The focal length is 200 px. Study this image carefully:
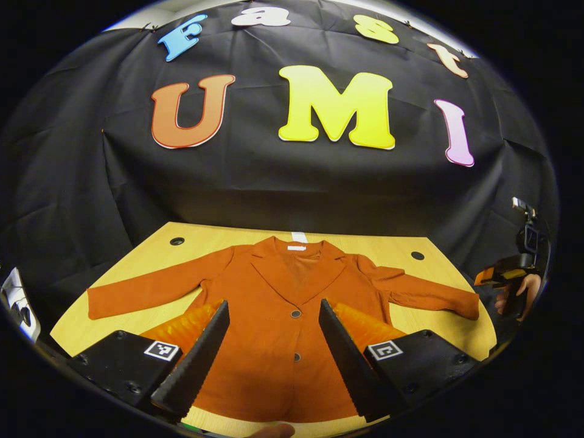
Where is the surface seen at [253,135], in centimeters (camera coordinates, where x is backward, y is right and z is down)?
(-51.5, -10.9, -28.0)

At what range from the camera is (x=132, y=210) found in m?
0.625

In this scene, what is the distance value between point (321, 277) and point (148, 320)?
421mm

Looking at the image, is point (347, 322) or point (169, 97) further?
point (169, 97)

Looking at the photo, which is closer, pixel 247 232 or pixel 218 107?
pixel 218 107

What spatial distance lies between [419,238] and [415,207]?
0.551ft

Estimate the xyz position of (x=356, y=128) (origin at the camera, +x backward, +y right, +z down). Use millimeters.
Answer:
(-490, 191, -298)

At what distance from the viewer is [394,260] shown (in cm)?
53.9

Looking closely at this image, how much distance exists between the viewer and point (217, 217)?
0.672 meters

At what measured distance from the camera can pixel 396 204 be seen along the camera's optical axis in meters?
0.592

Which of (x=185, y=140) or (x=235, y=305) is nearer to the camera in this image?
(x=235, y=305)

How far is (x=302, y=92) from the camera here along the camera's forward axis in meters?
0.455

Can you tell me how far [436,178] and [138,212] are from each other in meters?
1.173

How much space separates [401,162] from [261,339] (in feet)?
2.093

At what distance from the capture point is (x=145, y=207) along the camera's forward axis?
25.22 inches

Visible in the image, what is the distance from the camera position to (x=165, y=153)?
20.79 inches

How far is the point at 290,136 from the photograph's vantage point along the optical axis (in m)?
0.510
